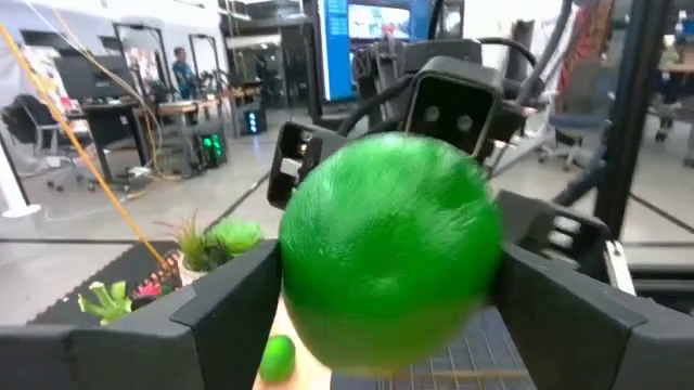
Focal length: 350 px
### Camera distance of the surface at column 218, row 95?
5.4 meters

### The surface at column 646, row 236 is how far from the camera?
2.5 meters

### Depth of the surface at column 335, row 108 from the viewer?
1.4 meters

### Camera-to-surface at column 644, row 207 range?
2.9 meters

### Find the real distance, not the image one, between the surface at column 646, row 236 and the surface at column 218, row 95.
5.4 meters

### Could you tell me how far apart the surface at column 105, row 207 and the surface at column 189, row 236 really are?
3.9 meters

